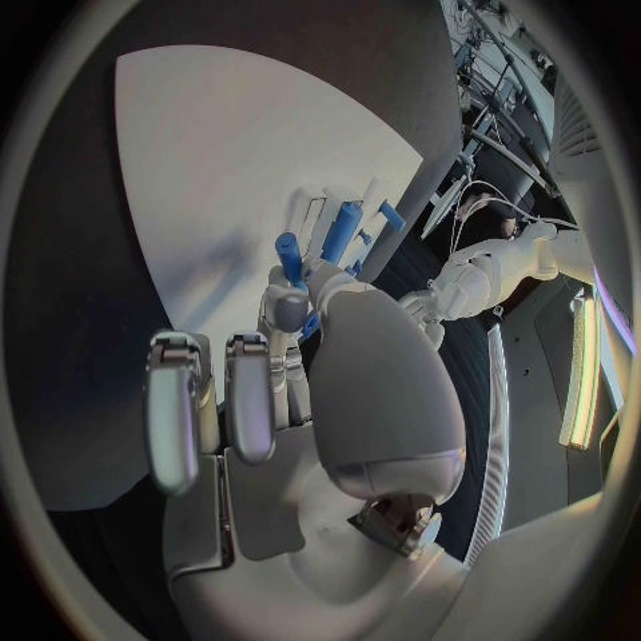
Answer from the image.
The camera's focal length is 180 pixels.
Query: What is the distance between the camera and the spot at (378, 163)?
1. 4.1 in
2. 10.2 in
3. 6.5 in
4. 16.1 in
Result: 3
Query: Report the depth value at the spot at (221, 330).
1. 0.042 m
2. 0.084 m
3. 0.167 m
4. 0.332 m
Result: 3
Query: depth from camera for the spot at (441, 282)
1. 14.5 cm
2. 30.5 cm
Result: 2
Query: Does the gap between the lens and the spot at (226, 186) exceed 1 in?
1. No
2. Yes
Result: 2
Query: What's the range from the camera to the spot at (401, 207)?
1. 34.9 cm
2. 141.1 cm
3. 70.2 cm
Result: 1
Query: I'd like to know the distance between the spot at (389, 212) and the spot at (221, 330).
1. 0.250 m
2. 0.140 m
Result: 1
